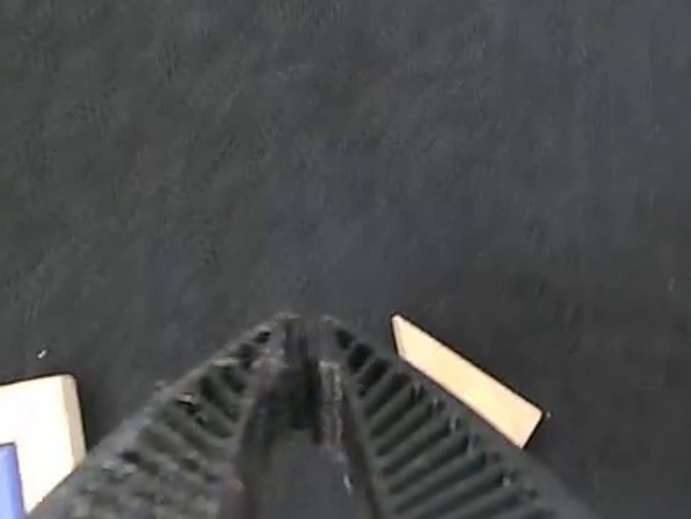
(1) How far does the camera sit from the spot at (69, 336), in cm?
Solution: 16.3 cm.
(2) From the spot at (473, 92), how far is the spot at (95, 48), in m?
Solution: 0.081 m.
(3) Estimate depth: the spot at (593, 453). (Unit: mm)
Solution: 162 mm.
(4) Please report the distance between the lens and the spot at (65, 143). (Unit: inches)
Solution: 6.6 in.
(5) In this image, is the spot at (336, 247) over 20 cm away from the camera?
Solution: No.
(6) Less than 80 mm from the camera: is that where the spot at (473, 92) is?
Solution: No.
